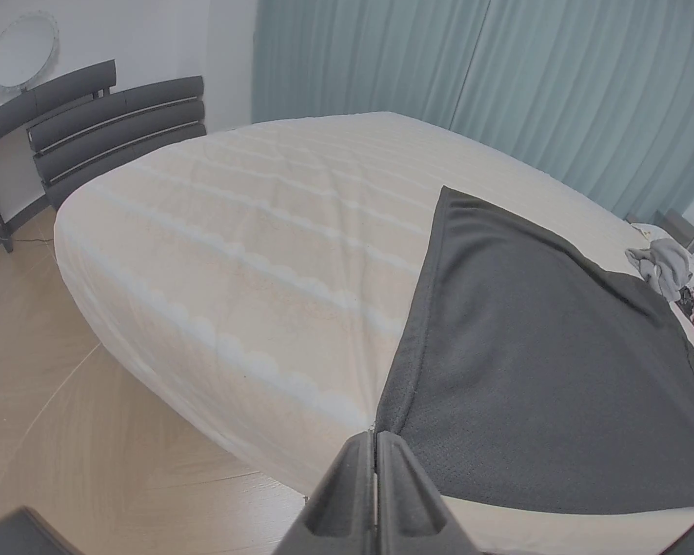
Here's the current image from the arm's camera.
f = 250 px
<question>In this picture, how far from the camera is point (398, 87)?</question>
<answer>55.7 in.</answer>
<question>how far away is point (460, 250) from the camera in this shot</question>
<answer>9.6 in.</answer>
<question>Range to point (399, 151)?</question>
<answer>22.3 in.</answer>
